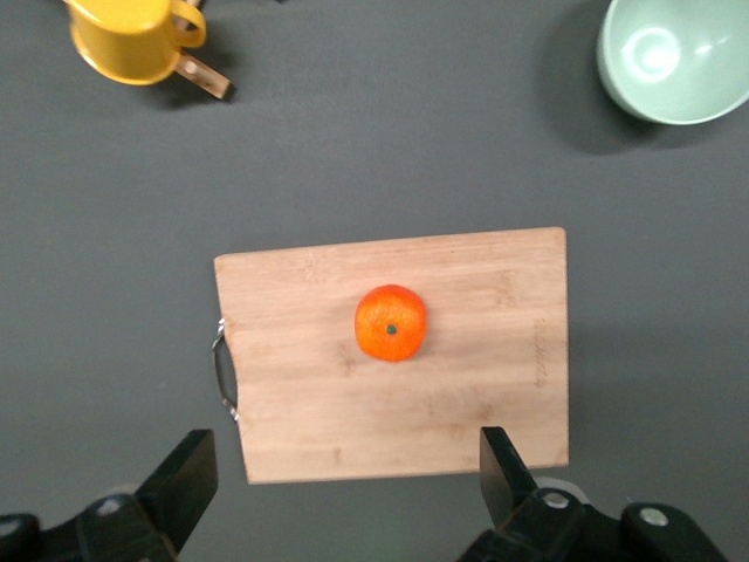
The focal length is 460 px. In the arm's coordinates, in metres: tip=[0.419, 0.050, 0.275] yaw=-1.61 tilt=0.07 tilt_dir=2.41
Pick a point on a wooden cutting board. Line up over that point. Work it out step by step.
Wooden cutting board: pixel (329, 412)
Going straight down, the gripper lands at: (377, 322)
Error right in the picture ≈ -0.054 m
Error up in the picture ≈ -0.105 m
Picture right, in the arm's axes = (cos(yaw), sin(yaw)) = (cos(-1.61), sin(-1.61)) = (-0.039, -0.999)
Picture up, in the arm's axes = (-sin(yaw), cos(yaw)) = (0.999, -0.039)
Move = error right × picture right + error up × picture up = -0.054 × (-0.039, -0.999) + (-0.105) × (0.999, -0.039) = (-0.103, 0.058) m
Target = tip + move = (0.419, 0.050) + (-0.103, 0.058) = (0.316, 0.108) m
Distance to move = √((-0.103)² + 0.058²) = 0.118 m
Already lined up (within 0.02 m)? 0.118 ≥ 0.02, so no
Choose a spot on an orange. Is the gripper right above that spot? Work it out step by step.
Orange: pixel (391, 313)
Going straight down, the gripper lands at: (377, 322)
Error right in the picture ≈ 0.012 m
Error up in the picture ≈ 0.008 m
Picture right, in the arm's axes = (cos(yaw), sin(yaw)) = (cos(-1.61), sin(-1.61)) = (-0.039, -0.999)
Picture up, in the arm's axes = (-sin(yaw), cos(yaw)) = (0.999, -0.039)
Move = error right × picture right + error up × picture up = 0.012 × (-0.039, -0.999) + 0.008 × (0.999, -0.039) = (0.008, -0.012) m
Target = tip + move = (0.419, 0.050) + (0.008, -0.012) = (0.427, 0.038) m
Distance to move = √(0.008² + (-0.012)²) = 0.014 m
Lined up (within 0.02 m)? 0.014 < 0.02, so yes
